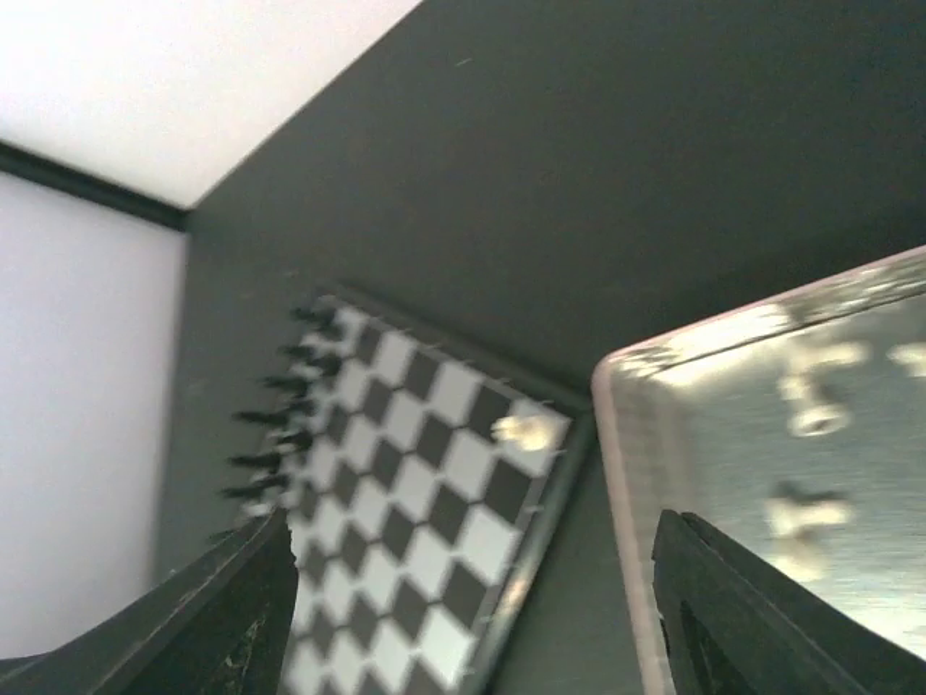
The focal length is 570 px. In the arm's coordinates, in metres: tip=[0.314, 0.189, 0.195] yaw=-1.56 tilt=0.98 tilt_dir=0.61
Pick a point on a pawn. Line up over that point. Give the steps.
Pawn: pixel (265, 462)
Spot straight below the gripper: (762, 533)
Error right in the picture ≈ -0.354 m
Error up in the picture ≈ 0.051 m
Picture right, in the arm's axes = (cos(yaw), sin(yaw)) = (cos(-1.56), sin(-1.56)) = (0.011, -1.000)
Picture up, in the arm's axes = (-sin(yaw), cos(yaw)) = (1.000, 0.011)
Move = error right * picture right + error up * picture up = -0.354 * (0.011, -1.000) + 0.051 * (1.000, 0.011) = (0.047, 0.355) m
Target = tip + move = (0.314, 0.189) + (0.047, 0.355) = (0.361, 0.544) m
Distance to move = sqrt(0.047^2 + 0.355^2) = 0.358 m
Lined up to begin with (within 0.02 m)? 0.358 >= 0.02, so no
